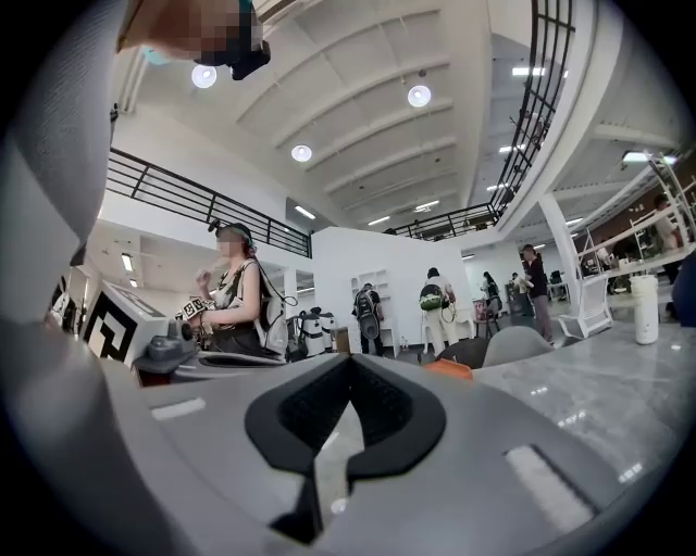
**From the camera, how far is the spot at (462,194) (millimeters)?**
The depth is 5943 millimeters.

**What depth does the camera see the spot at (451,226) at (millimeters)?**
Close to 4709 millimeters.

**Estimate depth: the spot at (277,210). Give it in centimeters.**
That's 440.2 centimeters.

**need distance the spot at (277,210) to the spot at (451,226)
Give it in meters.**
They're about 5.400 meters apart.

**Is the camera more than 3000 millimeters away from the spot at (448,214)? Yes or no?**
yes

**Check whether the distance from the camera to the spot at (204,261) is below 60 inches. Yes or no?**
no

